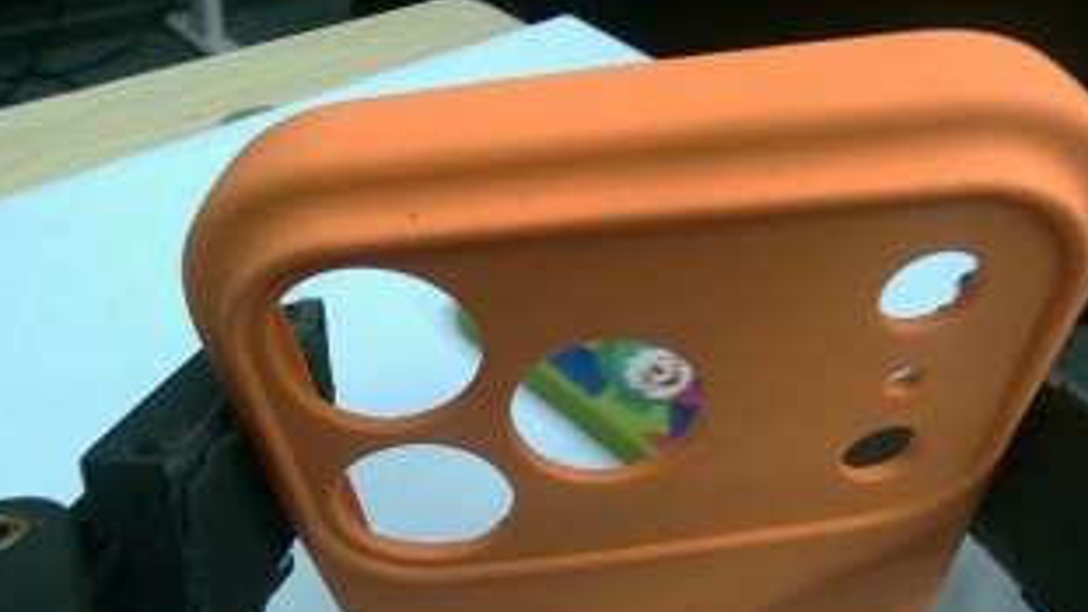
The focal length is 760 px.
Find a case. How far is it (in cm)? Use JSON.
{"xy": [694, 575], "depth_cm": 8.4}
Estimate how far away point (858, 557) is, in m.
0.09
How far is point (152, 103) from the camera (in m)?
0.41
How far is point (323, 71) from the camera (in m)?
0.47
